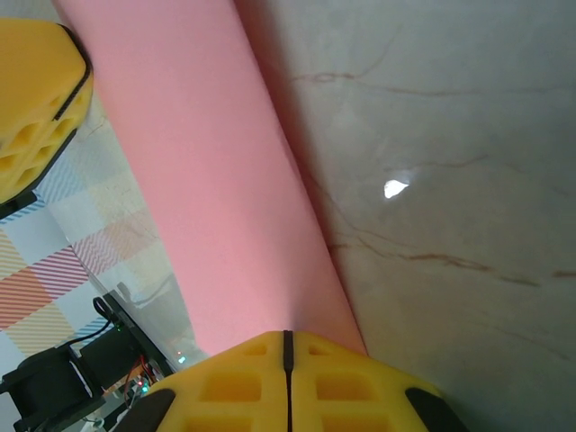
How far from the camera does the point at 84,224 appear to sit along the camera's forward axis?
0.335m

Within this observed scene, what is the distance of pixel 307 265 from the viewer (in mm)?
69

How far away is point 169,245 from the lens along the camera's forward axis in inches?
5.30

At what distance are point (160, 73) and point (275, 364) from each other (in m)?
0.066

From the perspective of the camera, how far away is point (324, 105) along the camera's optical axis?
5.0 cm

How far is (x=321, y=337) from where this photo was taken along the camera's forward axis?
3.33 inches

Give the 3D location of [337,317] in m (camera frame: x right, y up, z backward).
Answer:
(0.011, -0.020, -0.071)

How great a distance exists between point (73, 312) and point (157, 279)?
2.067 ft

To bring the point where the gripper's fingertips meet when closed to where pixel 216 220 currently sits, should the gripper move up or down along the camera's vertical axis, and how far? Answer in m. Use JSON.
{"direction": "up", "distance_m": 0.034}

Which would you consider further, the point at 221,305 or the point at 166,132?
the point at 221,305

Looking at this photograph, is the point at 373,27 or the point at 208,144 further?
the point at 208,144

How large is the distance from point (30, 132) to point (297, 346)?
3.90 inches

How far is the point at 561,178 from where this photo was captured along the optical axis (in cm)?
3.3

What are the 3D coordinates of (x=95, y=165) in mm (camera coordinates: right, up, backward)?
(-93, 26, -174)

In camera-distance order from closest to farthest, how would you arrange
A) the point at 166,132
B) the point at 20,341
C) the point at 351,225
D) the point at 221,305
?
the point at 351,225
the point at 166,132
the point at 221,305
the point at 20,341

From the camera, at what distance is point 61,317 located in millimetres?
688

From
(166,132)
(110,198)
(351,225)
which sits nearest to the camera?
(351,225)

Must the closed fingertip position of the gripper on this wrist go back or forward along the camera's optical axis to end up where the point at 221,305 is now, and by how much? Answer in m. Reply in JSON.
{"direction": "forward", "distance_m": 0.027}

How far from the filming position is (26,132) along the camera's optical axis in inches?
4.10

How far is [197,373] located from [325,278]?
0.103 ft

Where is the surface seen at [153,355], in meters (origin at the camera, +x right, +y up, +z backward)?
(-0.158, -0.167, -0.426)

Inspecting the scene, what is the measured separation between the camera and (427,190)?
0.044m

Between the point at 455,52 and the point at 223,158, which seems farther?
the point at 223,158

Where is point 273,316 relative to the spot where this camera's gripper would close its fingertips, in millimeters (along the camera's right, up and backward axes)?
(-4, 9, 0)

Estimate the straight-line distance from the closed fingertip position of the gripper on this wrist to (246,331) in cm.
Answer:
2.5

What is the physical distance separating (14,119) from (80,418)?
1.351 feet

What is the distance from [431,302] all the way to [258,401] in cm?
3.3
